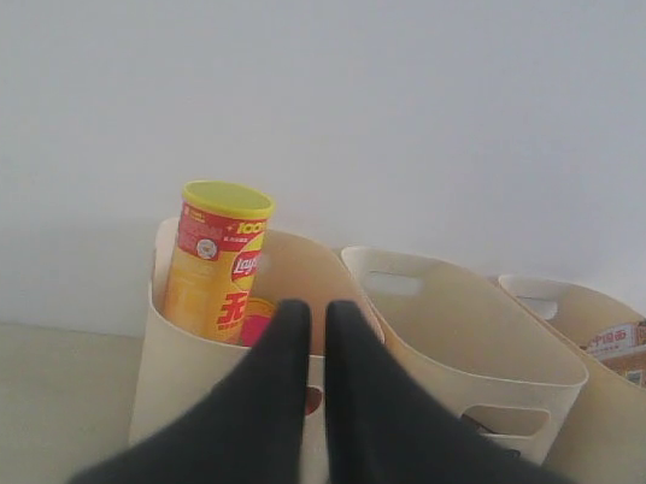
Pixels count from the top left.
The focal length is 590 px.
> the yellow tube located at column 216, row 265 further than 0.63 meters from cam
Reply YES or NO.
NO
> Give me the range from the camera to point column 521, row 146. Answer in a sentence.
Seen from the camera, point column 521, row 146 lies at a depth of 0.640 meters.
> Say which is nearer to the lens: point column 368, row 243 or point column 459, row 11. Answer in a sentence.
Looking at point column 368, row 243 and point column 459, row 11, the camera sits closer to point column 459, row 11.
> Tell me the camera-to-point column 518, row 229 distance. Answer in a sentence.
The estimated depth of point column 518, row 229 from the camera is 0.687 meters.
